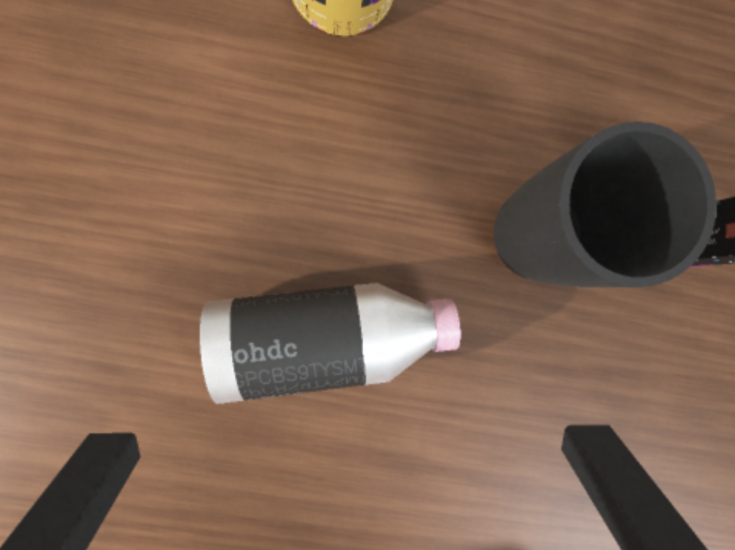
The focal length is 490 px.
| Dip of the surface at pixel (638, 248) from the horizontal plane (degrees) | 88 |
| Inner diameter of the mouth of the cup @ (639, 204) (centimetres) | 6.5 |
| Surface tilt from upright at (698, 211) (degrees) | 1 |
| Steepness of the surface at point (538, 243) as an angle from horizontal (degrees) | 89 |
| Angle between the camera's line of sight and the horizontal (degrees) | 85 |
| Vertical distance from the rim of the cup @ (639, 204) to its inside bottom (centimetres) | 10.1 |
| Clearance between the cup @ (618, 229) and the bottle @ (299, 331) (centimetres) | 4.5 |
